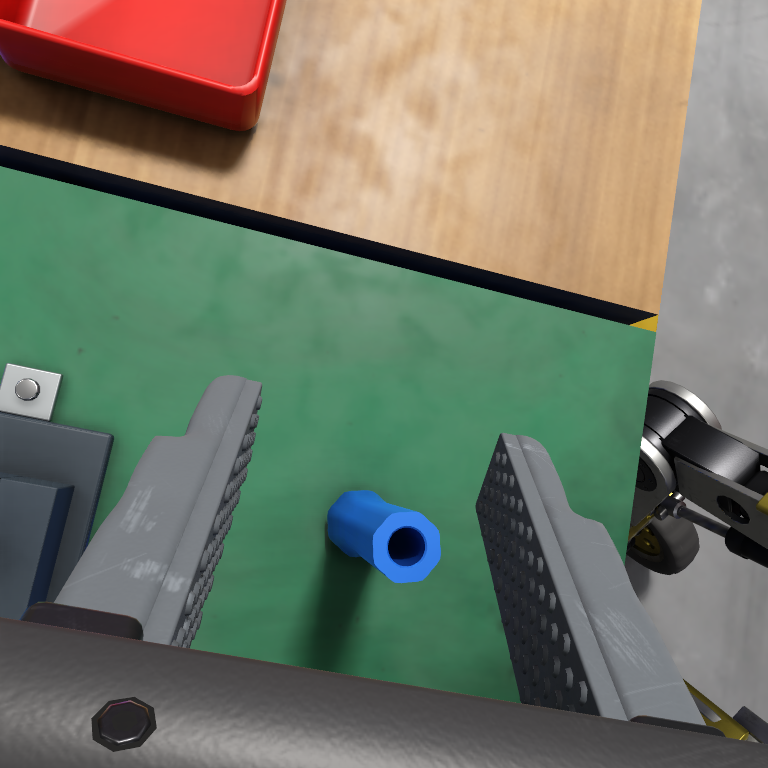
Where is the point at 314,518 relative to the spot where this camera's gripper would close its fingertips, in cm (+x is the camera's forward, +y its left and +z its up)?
(18.1, 3.1, -5.1)

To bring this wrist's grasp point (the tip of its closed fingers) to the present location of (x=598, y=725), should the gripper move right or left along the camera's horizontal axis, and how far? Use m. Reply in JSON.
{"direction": "right", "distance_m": 0.022}

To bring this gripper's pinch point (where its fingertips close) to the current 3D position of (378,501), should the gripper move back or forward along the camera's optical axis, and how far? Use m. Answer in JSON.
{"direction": "forward", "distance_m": 0.150}

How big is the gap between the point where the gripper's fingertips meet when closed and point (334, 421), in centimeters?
18.9

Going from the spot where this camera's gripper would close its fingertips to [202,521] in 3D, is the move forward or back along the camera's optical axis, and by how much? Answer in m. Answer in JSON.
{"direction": "back", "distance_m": 0.053}

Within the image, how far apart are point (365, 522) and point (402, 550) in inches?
0.74

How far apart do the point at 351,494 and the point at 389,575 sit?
9.2 cm

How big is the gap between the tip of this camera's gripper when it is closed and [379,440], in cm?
19.2

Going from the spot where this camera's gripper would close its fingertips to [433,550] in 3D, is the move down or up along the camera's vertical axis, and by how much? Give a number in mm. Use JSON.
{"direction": "down", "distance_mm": 44}

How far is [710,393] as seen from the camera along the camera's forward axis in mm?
1291

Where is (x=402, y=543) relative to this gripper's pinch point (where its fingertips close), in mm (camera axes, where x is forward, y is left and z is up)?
(120, -10, -49)

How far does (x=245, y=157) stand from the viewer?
345 millimetres

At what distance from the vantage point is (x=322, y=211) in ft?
1.149

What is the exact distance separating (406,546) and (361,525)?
1.9 cm

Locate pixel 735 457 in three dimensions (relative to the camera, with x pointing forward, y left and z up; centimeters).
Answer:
(68.3, -34.4, -7.2)

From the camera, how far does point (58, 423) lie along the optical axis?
31.5 centimetres

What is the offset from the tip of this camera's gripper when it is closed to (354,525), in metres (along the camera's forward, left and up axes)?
(0.125, 0.009, -0.042)

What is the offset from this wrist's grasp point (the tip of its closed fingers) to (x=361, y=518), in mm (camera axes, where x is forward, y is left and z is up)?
(122, 7, -39)

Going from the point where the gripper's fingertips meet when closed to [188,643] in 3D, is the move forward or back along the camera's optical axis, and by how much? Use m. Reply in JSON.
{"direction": "back", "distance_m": 0.057}

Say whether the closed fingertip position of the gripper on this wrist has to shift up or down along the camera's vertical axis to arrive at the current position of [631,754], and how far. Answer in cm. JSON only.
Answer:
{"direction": "down", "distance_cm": 2.0}
